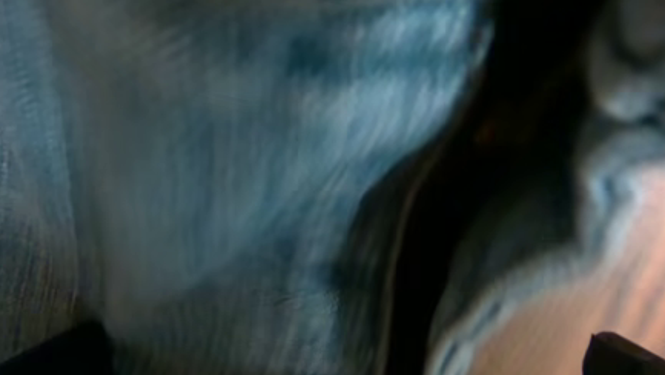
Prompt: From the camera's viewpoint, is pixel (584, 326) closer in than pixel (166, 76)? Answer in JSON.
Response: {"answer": false}

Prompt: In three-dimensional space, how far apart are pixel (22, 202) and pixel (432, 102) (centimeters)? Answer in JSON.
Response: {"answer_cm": 9.8}

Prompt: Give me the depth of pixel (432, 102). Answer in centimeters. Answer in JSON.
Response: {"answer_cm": 11.3}

